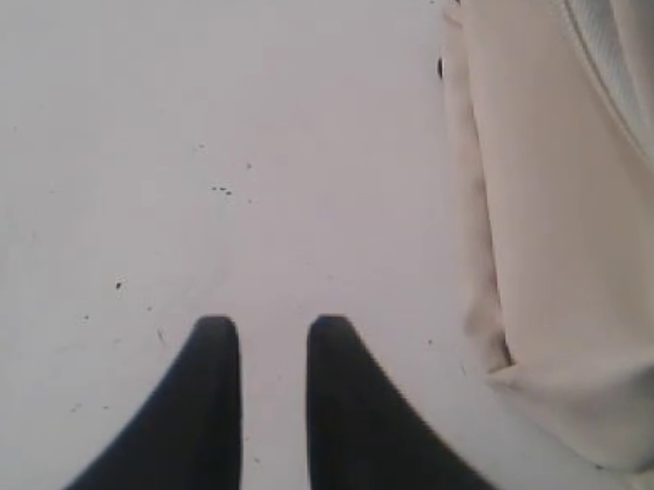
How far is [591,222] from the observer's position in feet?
0.858

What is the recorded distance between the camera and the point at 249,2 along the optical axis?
0.427m

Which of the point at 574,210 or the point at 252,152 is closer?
the point at 574,210

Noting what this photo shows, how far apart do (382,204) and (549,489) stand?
0.122m

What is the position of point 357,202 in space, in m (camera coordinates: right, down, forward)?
(0.012, -0.017, 0.330)

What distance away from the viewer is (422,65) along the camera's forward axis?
380 mm

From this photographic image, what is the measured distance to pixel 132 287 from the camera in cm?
31.3

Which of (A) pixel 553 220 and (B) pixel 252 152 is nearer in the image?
(A) pixel 553 220

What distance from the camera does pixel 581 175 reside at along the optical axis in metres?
0.273

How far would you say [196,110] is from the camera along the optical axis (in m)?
0.375

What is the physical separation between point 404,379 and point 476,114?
0.112 metres

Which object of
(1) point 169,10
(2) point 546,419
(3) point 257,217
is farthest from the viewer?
(1) point 169,10

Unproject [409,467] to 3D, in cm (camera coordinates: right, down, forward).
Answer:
(0.8, 2.1, 8.2)

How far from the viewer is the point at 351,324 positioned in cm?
29.3

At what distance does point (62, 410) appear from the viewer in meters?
0.283

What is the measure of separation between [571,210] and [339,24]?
18.5 cm

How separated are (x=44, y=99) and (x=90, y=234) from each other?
99 millimetres

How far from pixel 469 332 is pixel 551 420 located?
0.039 meters

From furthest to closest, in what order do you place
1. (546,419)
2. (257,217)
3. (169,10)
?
(169,10) > (257,217) > (546,419)

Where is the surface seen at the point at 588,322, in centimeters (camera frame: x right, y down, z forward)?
(7.3, 2.1, 24.2)

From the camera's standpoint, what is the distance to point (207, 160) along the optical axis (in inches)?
13.92

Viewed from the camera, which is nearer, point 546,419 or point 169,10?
point 546,419

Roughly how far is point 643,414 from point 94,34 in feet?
1.069
